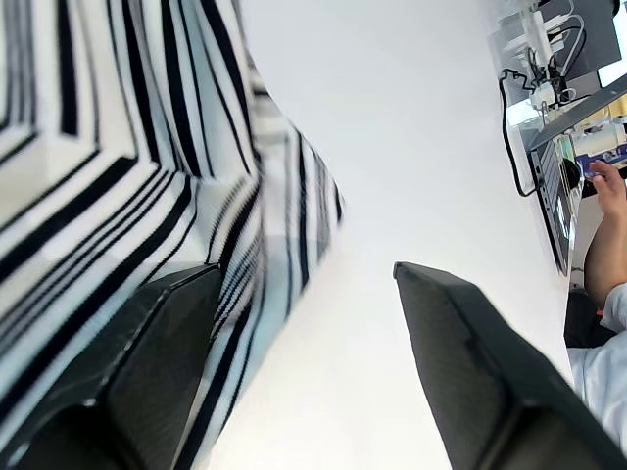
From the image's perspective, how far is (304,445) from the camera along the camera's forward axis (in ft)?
0.363

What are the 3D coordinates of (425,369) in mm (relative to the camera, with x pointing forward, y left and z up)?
(83, -32, -32)

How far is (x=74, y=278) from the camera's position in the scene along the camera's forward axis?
0.073 metres

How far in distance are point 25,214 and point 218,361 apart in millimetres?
62

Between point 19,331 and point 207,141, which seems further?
point 207,141

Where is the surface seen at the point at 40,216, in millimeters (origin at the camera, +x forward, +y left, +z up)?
(70, 65, 9)

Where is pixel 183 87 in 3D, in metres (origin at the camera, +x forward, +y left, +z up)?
(0.100, 0.043, 0.056)

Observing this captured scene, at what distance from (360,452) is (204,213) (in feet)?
0.398

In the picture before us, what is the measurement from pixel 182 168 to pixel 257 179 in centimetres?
2.6

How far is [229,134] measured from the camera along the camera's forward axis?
108mm

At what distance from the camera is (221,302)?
0.099 metres

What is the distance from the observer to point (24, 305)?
0.066 meters

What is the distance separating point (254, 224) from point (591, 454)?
10.0cm

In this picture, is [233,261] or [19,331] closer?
[19,331]

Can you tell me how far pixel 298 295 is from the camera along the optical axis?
11.7 centimetres

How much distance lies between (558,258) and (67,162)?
781 millimetres

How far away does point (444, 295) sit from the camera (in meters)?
0.069

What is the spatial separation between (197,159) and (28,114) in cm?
4.3

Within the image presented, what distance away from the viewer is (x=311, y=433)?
0.114 metres

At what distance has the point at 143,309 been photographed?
0.065 meters
